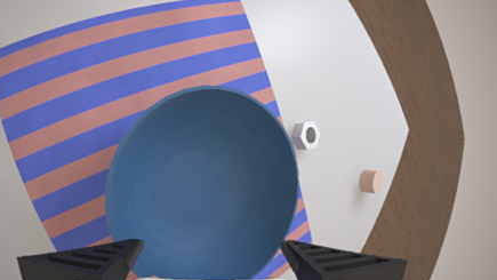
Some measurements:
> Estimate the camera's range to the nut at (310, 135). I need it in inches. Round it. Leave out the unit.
13
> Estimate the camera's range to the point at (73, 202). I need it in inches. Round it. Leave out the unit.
7
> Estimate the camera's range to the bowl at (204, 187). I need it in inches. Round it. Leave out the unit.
10
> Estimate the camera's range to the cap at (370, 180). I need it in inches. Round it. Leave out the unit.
16
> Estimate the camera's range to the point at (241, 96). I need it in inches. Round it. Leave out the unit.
9
